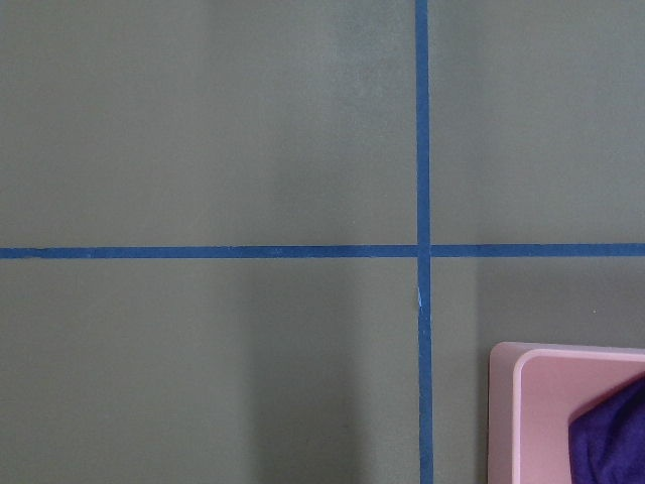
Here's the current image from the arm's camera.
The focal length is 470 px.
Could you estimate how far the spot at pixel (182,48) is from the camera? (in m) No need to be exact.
0.42 m

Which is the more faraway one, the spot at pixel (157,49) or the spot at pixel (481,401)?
The spot at pixel (157,49)

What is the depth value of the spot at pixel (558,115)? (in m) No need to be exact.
0.37 m

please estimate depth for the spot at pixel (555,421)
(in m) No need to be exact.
0.35 m

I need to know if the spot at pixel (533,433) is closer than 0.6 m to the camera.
Yes

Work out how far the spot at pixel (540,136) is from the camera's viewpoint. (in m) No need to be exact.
0.37 m

